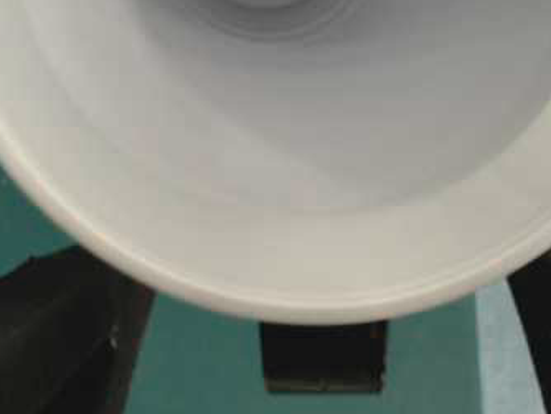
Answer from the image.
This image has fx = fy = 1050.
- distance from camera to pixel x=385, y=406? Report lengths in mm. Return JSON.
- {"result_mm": 201}
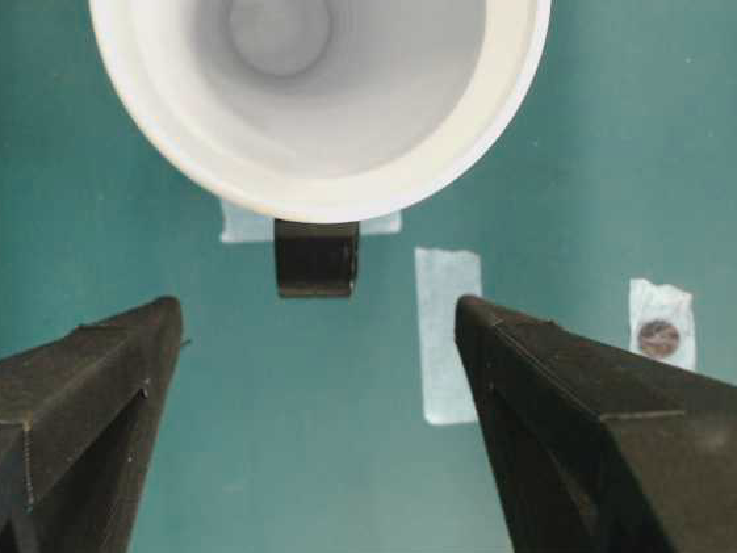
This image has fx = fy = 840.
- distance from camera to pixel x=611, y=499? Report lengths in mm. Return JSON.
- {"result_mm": 87}
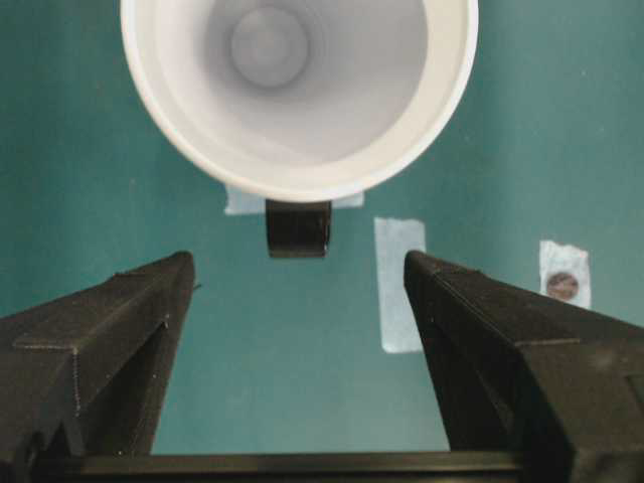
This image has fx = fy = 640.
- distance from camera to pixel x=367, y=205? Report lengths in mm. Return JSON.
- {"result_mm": 230}
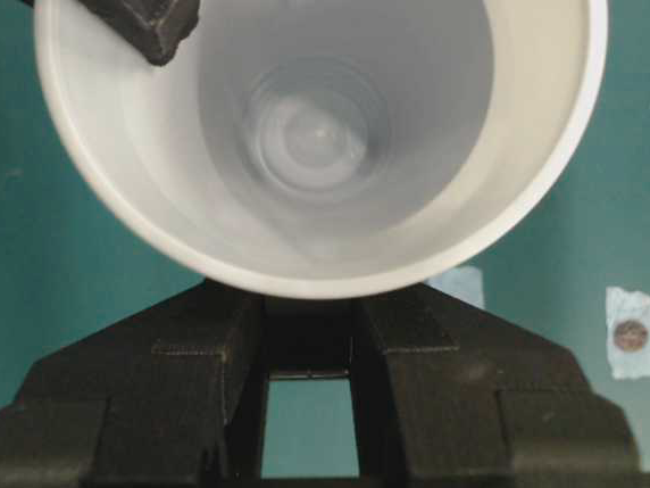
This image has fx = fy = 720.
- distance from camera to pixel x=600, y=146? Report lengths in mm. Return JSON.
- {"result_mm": 235}
